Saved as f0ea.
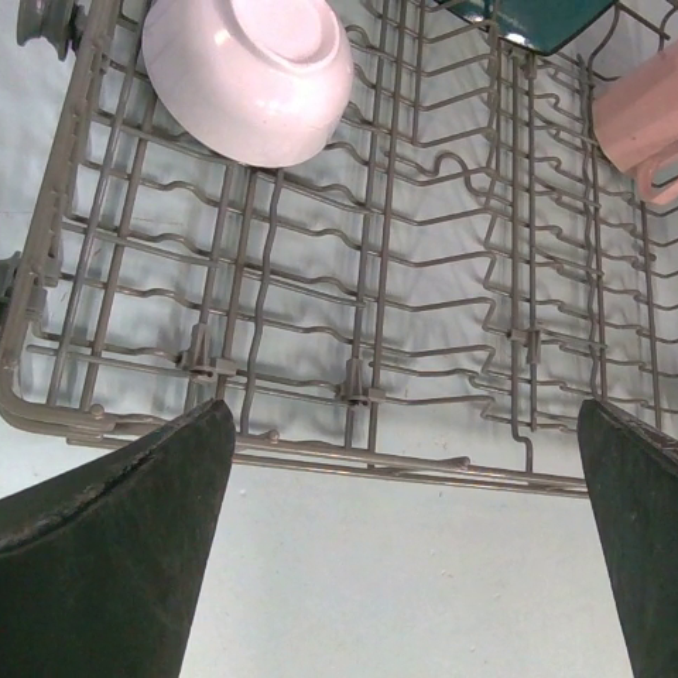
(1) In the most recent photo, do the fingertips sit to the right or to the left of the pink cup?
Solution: left
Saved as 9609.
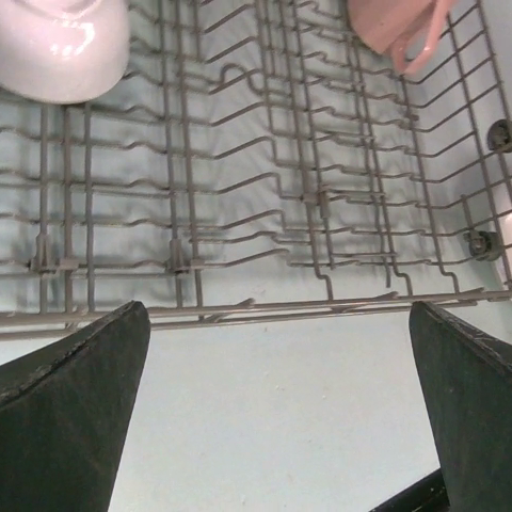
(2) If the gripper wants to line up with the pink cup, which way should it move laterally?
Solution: right
